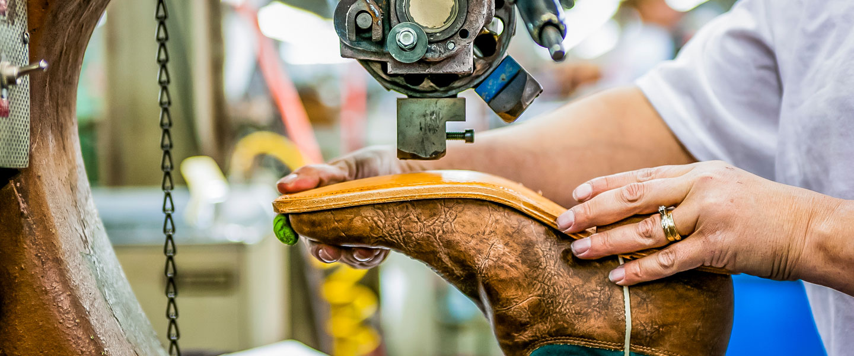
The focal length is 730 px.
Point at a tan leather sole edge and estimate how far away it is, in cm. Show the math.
Location: (433, 190)
Opposite edges: (279, 197), (727, 272)
Apparent size = √((727 − 279)² + (272 − 197)²) = 454 px
Physical size ≈ 28.0 cm
Distance = focal length × physical size ÷ apparent size = 730 × 28.0 ÷ 454 = 45.0 cm
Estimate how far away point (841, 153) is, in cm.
48.1
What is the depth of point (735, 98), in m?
0.591
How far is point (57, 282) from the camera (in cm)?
42.0
